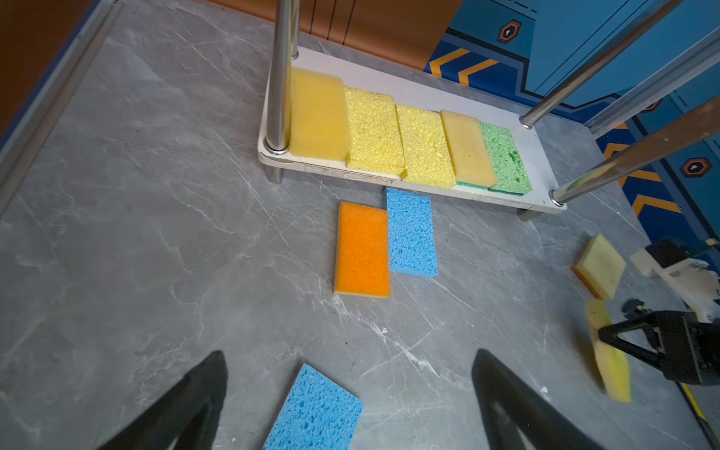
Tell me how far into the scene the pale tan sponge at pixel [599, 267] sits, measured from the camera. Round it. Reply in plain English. The pale tan sponge at pixel [599, 267] appears at a camera distance of 0.47 m.
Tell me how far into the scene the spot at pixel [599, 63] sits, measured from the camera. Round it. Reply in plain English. The spot at pixel [599, 63] appears at a camera distance of 0.38 m.
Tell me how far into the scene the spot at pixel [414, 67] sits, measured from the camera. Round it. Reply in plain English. The spot at pixel [414, 67] appears at a camera distance of 0.60 m.
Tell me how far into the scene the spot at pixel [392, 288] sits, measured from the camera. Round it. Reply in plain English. The spot at pixel [392, 288] appears at a camera distance of 0.34 m.
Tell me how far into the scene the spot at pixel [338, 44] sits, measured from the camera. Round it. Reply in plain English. The spot at pixel [338, 44] appears at a camera distance of 0.54 m.
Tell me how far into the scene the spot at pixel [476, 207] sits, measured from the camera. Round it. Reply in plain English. The spot at pixel [476, 207] appears at a camera distance of 0.45 m.
